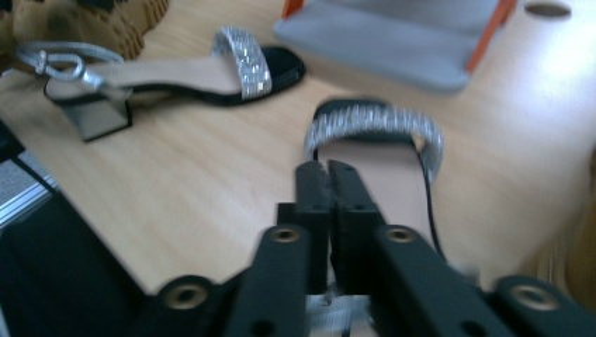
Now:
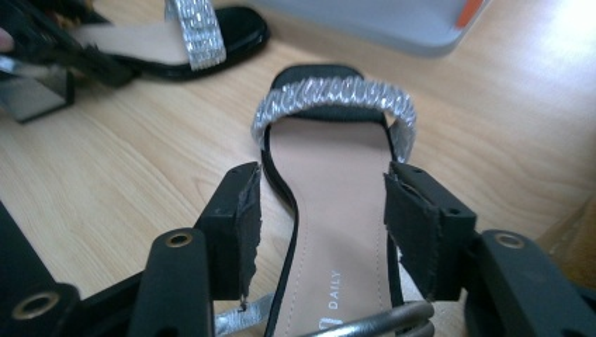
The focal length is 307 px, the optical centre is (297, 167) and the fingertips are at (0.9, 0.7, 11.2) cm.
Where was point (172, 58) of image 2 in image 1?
[224, 88]
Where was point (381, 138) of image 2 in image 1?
[413, 157]
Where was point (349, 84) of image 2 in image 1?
[388, 114]
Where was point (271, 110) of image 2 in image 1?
[325, 132]
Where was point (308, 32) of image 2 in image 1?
[338, 71]
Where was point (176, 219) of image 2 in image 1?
[237, 222]
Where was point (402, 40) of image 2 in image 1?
[421, 80]
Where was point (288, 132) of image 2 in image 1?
[334, 151]
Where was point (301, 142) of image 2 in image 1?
[346, 159]
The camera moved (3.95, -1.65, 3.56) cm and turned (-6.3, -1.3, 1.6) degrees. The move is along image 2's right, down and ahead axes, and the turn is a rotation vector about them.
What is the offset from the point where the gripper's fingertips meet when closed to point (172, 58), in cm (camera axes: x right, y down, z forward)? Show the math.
In image 1: (224, 88)
Lens distortion: small
Corrected for the turn = (224, 88) rotated by (6.3, 1.3, -1.6) degrees = (226, 53)
Shift in x = 226 − 172 = 54 px
Pixels from centre = 226 − 297 = -71 px
Depth = (focal length × move right − pixels from centre × move ahead) ÷ shift = (307 × 3.95 − (-71) × 3.56) ÷ 54 = (1212.65 − (-252.76)) ÷ 54 = 1465.41 ÷ 54 = 27.1 cm
Right of the camera ≈ -11.1 cm
Down from the camera ≈ -9.7 cm
Offset = (right, down, depth) − fingertips = (-11.1, -9.7, 27.1) − (0.9, 0.7, 11.2) = (-12.0, -10.4, 15.9) cm
Between the fingers? no
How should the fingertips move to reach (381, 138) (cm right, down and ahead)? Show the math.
In image 1: (413, 157)
Lens distortion: small
Corrected for the turn = (413, 157) rotated by (6.3, 1.3, -1.6) degrees = (421, 119)
Shift in x = 421 − 381 = 40 px
Pixels from centre = 421 − 297 = 124 px
Depth = (focal length × move right − pixels from centre × move ahead) ÷ shift = (307 × 3.95 − 124 × 3.56) ÷ 40 = (1212.65 − 441.44) ÷ 40 = 771.21 ÷ 40 = 19.3 cm
Right of the camera = (x − centre x) × depth ÷ focal length = (381 − 297) × 19.3 ÷ 307 = 5.3 cm
Down from the camera = (y − centre y) × depth ÷ focal length = (138 − 167) × 19.3 ÷ 307 = -1.8 cm
Offset = (right, down, depth) − fingertips = (5.3, -1.8, 19.3) − (0.9, 0.7, 11.2) = (4.4, -2.5, 8.1) cm
Between the fingers? no
